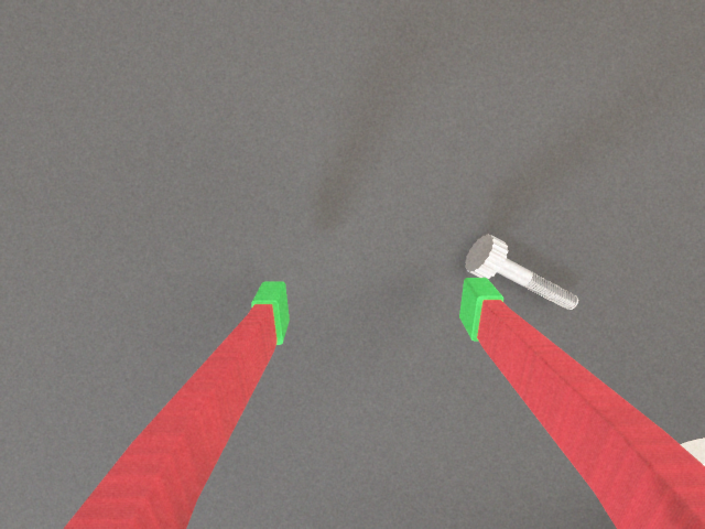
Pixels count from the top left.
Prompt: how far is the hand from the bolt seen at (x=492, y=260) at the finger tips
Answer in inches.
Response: Approximately 2.8 inches.

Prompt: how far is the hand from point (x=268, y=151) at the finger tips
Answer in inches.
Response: Approximately 3.9 inches.

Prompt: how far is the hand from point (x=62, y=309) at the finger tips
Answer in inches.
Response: Approximately 8.3 inches.

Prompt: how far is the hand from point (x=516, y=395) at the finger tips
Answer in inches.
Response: Approximately 6.2 inches.

